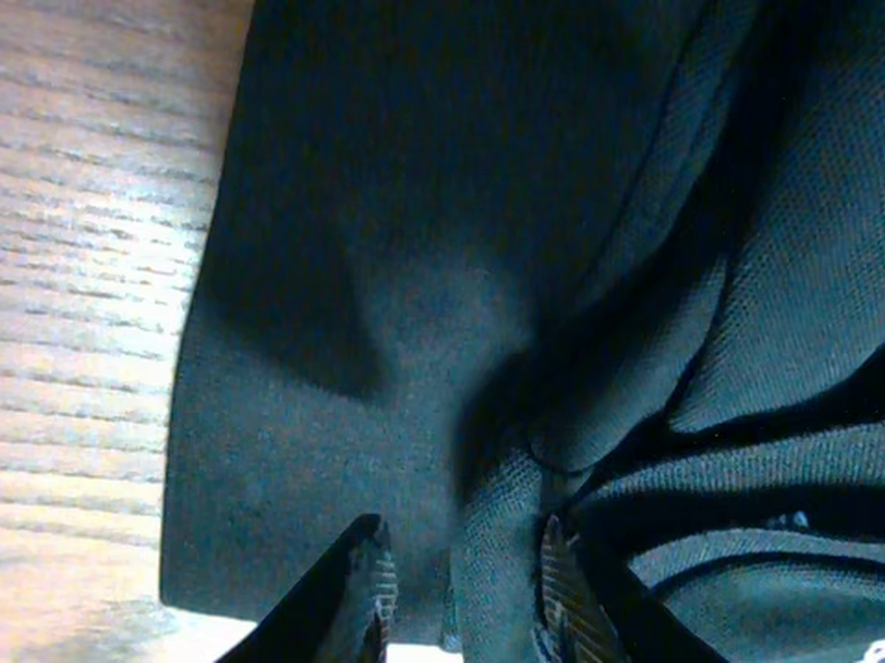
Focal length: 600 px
the black fabric at (631, 245) forward distance from tips along the tool axis:
2.5 centimeters
lateral correction for the black fabric at (631, 245):
right
the black fabric at (631, 245) vert. offset from the gripper axis, wrist cam:
4.1 centimeters up
